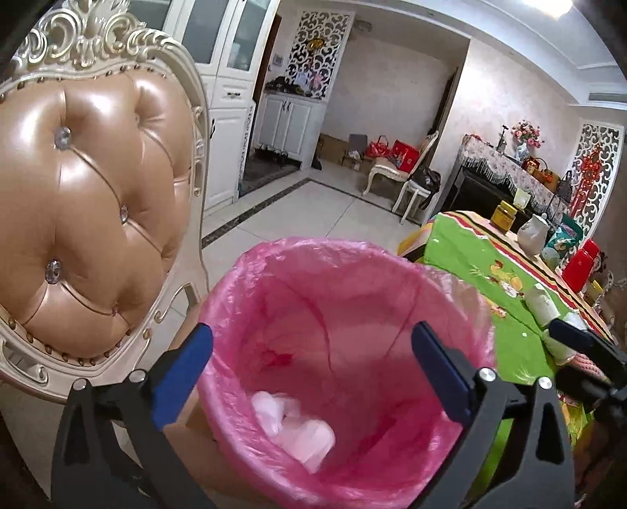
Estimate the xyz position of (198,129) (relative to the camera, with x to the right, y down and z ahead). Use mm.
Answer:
(-229, -256, 394)

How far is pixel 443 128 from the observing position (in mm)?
2134

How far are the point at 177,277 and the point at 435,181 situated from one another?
2506mm

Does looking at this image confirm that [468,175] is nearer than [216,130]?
No

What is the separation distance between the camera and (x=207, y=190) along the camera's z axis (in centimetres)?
153.5

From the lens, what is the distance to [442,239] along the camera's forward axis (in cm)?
43.7

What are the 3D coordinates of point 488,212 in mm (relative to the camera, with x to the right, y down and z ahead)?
(1724, -447, 1901)

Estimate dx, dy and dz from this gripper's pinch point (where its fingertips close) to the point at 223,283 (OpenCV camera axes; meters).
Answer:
(-0.063, -0.017, 0.032)

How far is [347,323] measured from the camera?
295 millimetres

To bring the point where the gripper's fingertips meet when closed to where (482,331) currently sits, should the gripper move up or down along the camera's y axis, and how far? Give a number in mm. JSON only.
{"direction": "down", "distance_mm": 36}

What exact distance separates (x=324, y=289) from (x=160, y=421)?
0.736 ft

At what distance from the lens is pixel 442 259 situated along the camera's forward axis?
1.220 feet

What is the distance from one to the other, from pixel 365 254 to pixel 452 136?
2748 mm

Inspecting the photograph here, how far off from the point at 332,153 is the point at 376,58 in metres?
1.902

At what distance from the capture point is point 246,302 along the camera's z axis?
172 millimetres

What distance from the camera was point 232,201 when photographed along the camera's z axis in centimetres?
192.3

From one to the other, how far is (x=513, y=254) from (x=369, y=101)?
145.32 inches

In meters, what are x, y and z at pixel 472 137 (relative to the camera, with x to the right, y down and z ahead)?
(1.592, -1.203, 1.802)

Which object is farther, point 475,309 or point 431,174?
point 431,174

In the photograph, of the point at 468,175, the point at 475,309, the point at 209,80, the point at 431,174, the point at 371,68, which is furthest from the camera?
the point at 371,68

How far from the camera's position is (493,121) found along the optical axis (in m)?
1.806

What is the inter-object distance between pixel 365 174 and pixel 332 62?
6.075ft

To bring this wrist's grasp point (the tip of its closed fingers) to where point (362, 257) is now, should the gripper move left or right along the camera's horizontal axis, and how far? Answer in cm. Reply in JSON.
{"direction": "right", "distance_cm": 5.2}

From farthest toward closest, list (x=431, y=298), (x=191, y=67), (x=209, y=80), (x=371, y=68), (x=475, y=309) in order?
(x=371, y=68)
(x=209, y=80)
(x=191, y=67)
(x=431, y=298)
(x=475, y=309)

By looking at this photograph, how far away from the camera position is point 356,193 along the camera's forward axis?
287.3cm

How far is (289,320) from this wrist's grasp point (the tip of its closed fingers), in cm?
16.3

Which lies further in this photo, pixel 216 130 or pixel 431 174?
pixel 431 174
